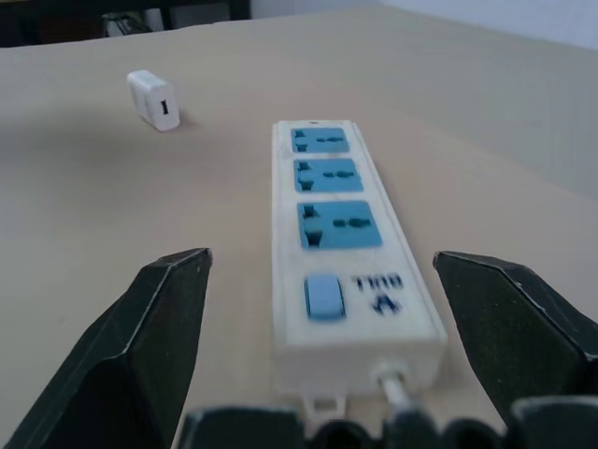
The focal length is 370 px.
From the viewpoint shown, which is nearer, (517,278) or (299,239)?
(517,278)

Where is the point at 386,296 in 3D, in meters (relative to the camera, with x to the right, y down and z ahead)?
(0.032, 0.025, 0.129)

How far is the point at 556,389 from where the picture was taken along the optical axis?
61mm

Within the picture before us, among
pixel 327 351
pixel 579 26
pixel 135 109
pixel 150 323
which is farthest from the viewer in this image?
pixel 579 26

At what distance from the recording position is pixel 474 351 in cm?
8.5

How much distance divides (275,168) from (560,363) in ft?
0.531

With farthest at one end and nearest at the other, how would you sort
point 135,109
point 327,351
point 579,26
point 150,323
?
point 579,26
point 135,109
point 327,351
point 150,323

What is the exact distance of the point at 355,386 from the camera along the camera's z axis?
0.129 metres

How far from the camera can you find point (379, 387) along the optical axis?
0.428 ft

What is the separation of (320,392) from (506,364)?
2.88 inches

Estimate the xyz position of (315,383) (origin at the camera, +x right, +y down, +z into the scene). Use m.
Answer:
(0.007, 0.055, 0.126)

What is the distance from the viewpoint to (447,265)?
0.100 meters

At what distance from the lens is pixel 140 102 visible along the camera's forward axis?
1.017 feet

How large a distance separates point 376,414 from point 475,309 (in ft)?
0.229

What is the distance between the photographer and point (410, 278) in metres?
0.136

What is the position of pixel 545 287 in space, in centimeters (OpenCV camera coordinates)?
(4.8, 1.2, 7.0)

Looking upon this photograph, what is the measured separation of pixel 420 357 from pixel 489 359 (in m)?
0.046

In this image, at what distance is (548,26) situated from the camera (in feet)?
1.782

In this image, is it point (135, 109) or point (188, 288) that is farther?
point (135, 109)

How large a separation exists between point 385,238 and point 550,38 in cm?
59.1

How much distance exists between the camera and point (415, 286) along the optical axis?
0.438 ft

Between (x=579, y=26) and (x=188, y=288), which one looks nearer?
(x=188, y=288)
